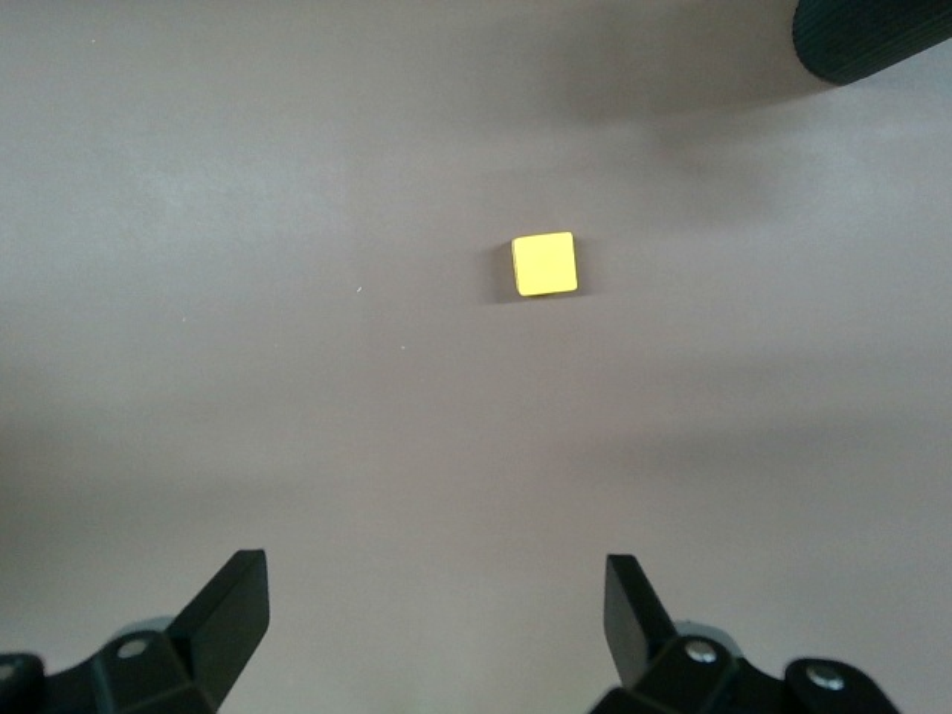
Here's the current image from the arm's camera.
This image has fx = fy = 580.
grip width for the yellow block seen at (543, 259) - 5.1 cm.
